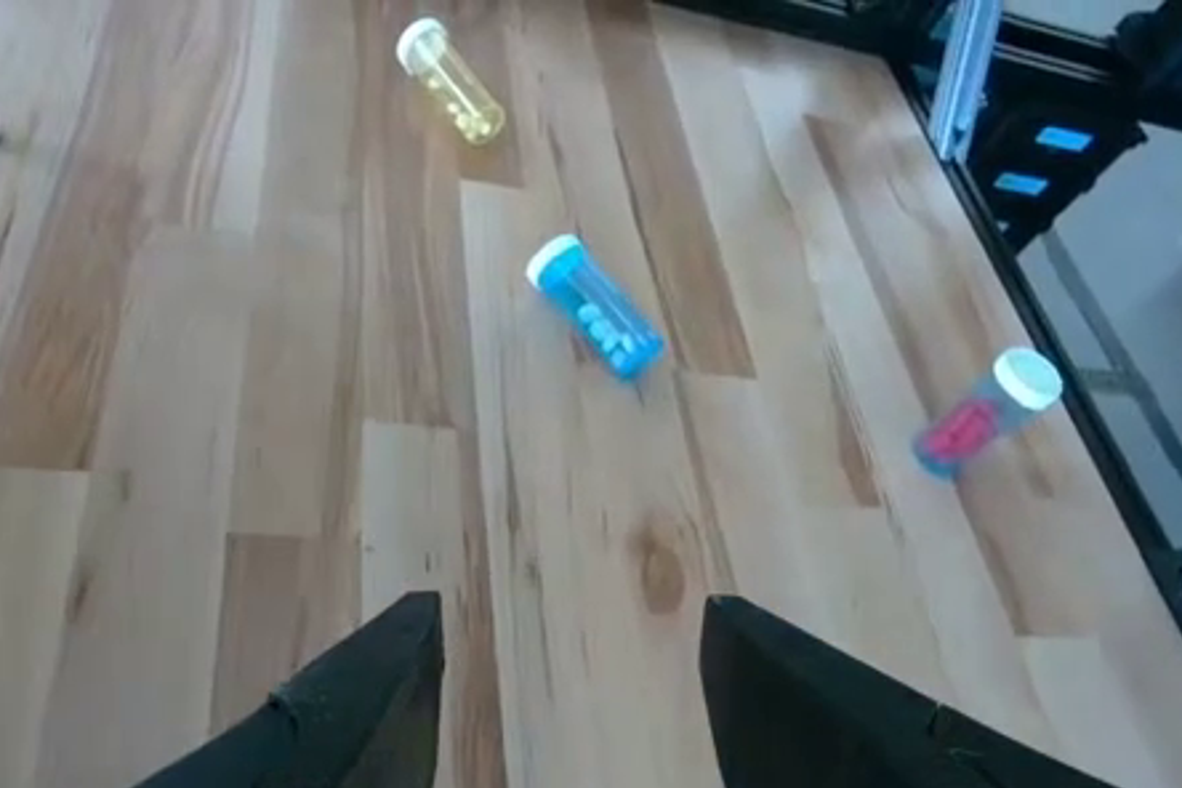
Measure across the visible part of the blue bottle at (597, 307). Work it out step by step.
Real size: about 6.5 cm
Opposite edges: (544, 249), (648, 363)
Size in the image = sqrt((648 - 544)^2 + (363 - 249)^2) = 154 px
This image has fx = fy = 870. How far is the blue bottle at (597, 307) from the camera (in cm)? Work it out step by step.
Depth = focal length * real size / size in the image = 870 * 6.5 / 154 = 36.7 cm
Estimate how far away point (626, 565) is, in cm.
31.8
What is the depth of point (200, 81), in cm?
39.1
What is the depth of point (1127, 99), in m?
0.65
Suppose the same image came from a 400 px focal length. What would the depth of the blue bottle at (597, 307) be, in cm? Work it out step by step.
Depth = focal length * real size / size in the image = 400 * 6.5 / 154 = 16.9 cm
